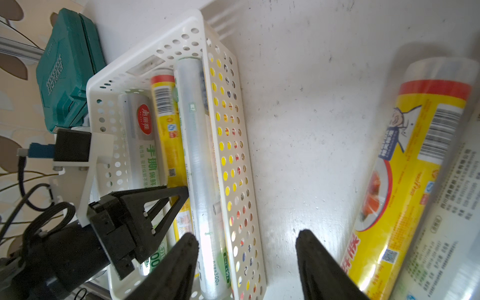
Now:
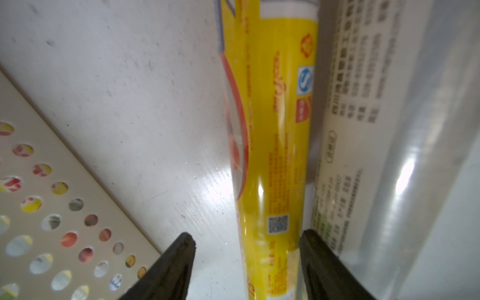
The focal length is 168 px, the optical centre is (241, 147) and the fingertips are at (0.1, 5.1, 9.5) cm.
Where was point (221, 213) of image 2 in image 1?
[323, 240]
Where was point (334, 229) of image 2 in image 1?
[429, 275]
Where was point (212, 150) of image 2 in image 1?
[338, 197]
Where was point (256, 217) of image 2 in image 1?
[375, 245]
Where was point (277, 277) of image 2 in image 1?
[374, 296]
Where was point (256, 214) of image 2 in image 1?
[375, 243]
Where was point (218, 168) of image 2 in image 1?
[336, 209]
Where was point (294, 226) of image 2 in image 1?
[398, 263]
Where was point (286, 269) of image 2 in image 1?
[382, 292]
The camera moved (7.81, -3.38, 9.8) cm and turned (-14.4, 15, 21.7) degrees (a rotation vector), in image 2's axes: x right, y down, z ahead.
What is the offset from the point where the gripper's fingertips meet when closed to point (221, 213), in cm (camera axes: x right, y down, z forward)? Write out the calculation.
Match in image 1: (323, 240)
Lens distortion: small
With the camera's turn undone = (323, 240) rotated by (14.4, -15, -21.7) degrees = (286, 163)
Disparity in x = 286 - 221 = 65 px
Pixels from centre = 286 - 241 = 45 px
Depth = (focal length * move right - pixels from centre * move ahead) / disparity = (168 * 7.81 - 45 * 9.8) / 65 = (1312.08 - 441) / 65 = 871.08 / 65 = 13.4 cm
Right of the camera ≈ -1.6 cm
Down from the camera ≈ 4.9 cm
Offset = (right, down, depth) - fingertips = (-1.6, 4.9, 13.4) - (0.1, 5.1, 9.5) = (-1.7, -0.2, 3.9) cm
If I closed now, would that point be between the fingertips? no
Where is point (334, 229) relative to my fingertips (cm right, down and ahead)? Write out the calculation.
Match in image 1: (429, 275)
Lens distortion: small, but non-square pixels can throw off triangulation
Depth ≈ 8.0 cm
Right of the camera ≈ 4.4 cm
Down from the camera ≈ 3.6 cm
Offset = (right, down, depth) - fingertips = (4.4, 3.6, 8.0) - (0.1, 5.1, 9.5) = (4.3, -1.5, -1.5) cm
If I closed now, would that point be between the fingertips? no
